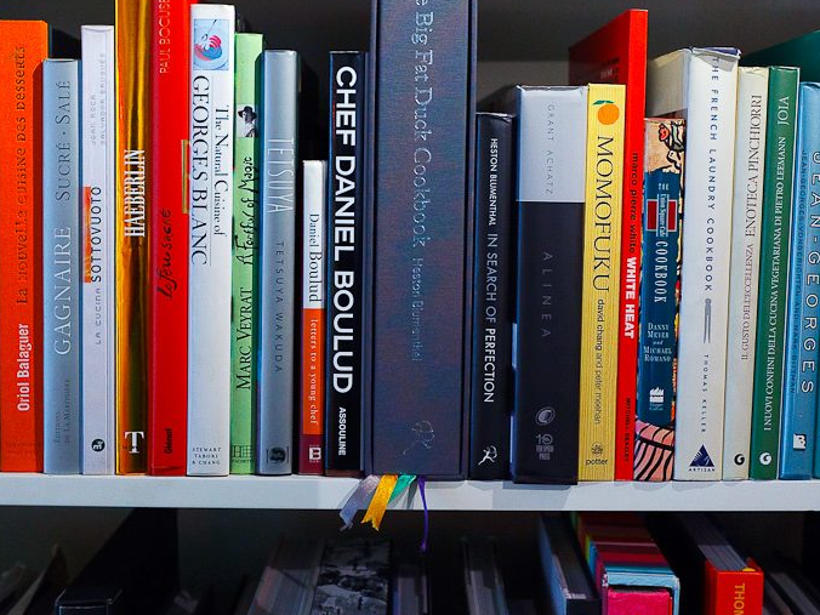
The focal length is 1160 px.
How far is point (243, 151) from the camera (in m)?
0.751
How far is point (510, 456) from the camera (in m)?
0.756
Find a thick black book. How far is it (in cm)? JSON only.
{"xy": [420, 200], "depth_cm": 73.5}
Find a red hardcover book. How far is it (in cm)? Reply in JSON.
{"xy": [168, 235], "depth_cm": 74.7}
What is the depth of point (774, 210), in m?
0.748
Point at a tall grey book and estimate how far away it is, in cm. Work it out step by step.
Location: (275, 266)
Opposite edges: (275, 472), (279, 49)
Size in the image = sqrt((279 - 275)^2 + (472 - 49)^2) = 423 px
Actual size: about 27.6 cm
Distance = focal length * actual size / size in the image = 1160 * 27.6 / 423 = 75.7 cm
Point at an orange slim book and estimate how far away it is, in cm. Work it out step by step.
Location: (16, 239)
Opposite edges: (16, 22), (20, 468)
Size in the image = sqrt((20 - 16)^2 + (468 - 22)^2) = 446 px
Actual size: about 29.2 cm
Distance = focal length * actual size / size in the image = 1160 * 29.2 / 446 = 75.9 cm
